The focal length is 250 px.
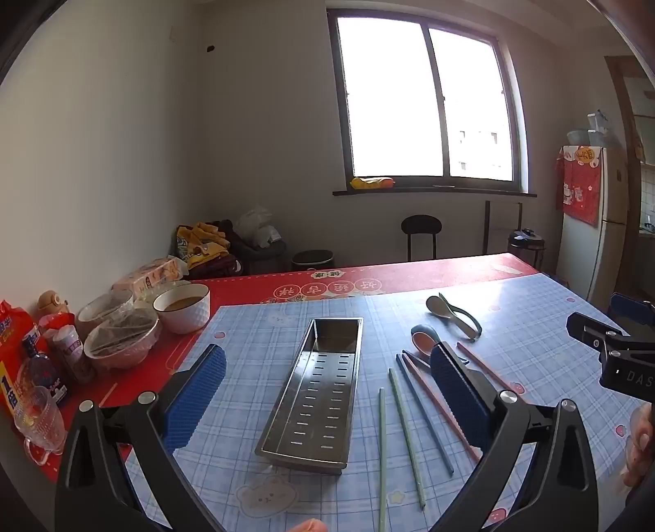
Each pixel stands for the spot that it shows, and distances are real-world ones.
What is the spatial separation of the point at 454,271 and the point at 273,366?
580mm

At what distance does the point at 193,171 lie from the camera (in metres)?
1.189

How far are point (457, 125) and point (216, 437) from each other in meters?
1.977

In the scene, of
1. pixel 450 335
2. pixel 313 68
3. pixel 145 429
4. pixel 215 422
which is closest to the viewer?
pixel 145 429

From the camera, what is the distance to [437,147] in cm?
142.7

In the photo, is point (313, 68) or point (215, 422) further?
point (313, 68)

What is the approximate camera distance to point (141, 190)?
77.2cm

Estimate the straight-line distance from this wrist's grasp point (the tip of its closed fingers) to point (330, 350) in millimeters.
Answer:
315

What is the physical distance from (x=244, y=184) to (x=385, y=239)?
2.980 ft

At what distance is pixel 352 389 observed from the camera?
0.946 ft

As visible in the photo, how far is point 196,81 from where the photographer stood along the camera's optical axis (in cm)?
106.5

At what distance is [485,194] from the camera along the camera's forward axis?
1397 millimetres

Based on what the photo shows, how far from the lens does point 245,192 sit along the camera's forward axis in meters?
1.387

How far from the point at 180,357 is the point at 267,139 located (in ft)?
4.199

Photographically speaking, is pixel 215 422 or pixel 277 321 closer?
pixel 215 422

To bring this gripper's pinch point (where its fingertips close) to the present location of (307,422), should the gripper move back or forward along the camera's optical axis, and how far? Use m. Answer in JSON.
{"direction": "forward", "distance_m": 0.157}

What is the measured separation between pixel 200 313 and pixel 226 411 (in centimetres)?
26.3

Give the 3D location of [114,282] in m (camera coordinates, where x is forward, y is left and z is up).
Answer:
(0.629, 0.708, -0.033)

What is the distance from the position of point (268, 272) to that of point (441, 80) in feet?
5.776

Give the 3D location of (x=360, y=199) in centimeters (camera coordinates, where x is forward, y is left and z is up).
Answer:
(142.1, -20.6, 42.3)

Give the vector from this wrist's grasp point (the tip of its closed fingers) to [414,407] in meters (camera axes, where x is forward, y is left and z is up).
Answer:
(0.159, -0.120, -0.147)

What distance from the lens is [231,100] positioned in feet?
3.897

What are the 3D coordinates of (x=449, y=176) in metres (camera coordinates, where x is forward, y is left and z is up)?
(1.477, -0.839, 0.647)

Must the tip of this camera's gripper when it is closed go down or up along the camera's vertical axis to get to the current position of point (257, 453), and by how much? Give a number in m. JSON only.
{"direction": "down", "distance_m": 0.154}

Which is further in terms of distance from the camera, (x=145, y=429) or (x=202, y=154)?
(x=202, y=154)

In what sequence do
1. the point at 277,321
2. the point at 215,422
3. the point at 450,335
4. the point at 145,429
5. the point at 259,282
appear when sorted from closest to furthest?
the point at 145,429 < the point at 215,422 < the point at 450,335 < the point at 277,321 < the point at 259,282

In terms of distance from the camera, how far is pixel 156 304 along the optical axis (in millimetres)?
500
